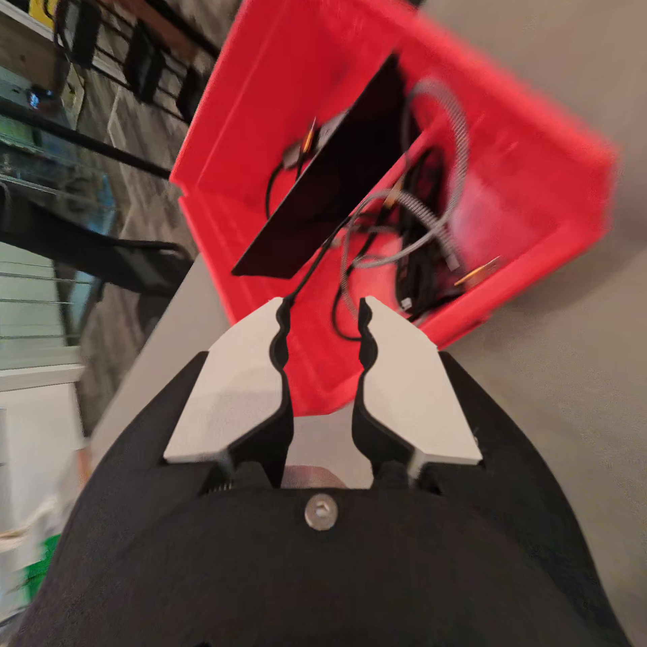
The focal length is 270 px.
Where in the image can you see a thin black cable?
(315,266)

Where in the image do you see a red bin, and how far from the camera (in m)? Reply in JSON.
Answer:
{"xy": [525, 147], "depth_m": 0.123}

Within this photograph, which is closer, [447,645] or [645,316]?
[447,645]

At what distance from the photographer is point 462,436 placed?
0.066m

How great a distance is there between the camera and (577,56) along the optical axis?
0.172m

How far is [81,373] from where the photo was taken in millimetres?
3892

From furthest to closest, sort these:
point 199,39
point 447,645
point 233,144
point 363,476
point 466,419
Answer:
1. point 199,39
2. point 233,144
3. point 363,476
4. point 466,419
5. point 447,645

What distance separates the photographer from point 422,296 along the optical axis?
206 millimetres

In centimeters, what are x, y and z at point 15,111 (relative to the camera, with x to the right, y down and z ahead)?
(-112.3, -77.4, 99.0)

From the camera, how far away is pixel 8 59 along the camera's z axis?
3.481 m

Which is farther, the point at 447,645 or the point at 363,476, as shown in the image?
the point at 363,476

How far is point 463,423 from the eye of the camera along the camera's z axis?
0.069m

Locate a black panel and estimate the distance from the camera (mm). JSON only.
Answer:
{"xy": [336, 189], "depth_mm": 227}

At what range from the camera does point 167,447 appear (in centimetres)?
6.3

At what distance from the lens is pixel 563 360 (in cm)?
17.5

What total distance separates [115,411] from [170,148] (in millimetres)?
2156

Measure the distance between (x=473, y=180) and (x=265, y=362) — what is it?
0.700 feet

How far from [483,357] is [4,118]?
6373 millimetres

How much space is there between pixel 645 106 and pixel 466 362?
0.178 metres

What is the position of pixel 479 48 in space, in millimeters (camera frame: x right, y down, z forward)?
(118, -208, 205)
